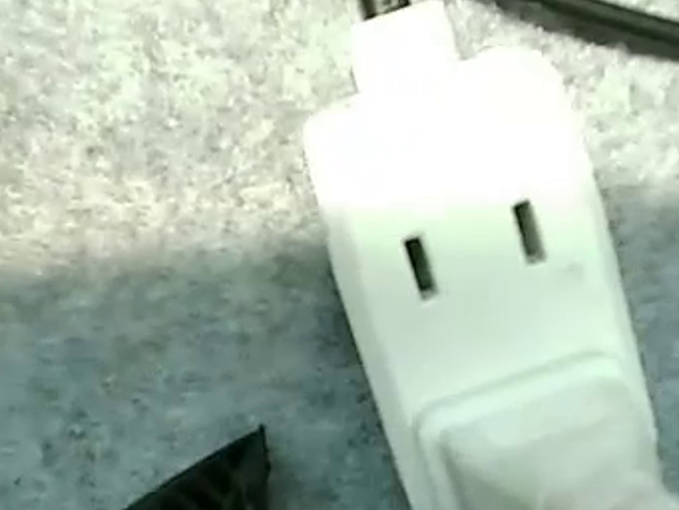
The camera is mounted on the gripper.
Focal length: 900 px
- What's the distance to the surface at (164, 200) from the camera position? (in mm) No need to be exact.
- 113 mm
- If you measured straight from the surface at (279, 357) to the surface at (488, 34) with a ruler, what would you get? (in mm) No need to be exact.
- 48 mm
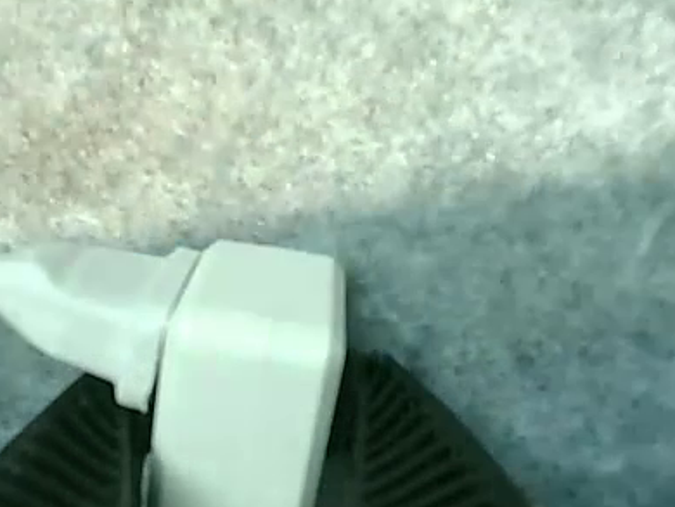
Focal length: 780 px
- What's the distance to the surface at (87, 442) from the camera position? (in mm) No need to be exact.
- 97 mm
- If you measured straight from the white outlet socket at (246, 334) to the surface at (322, 32) with a ruler, what would you get? (in mm) No need to be exact.
- 47 mm
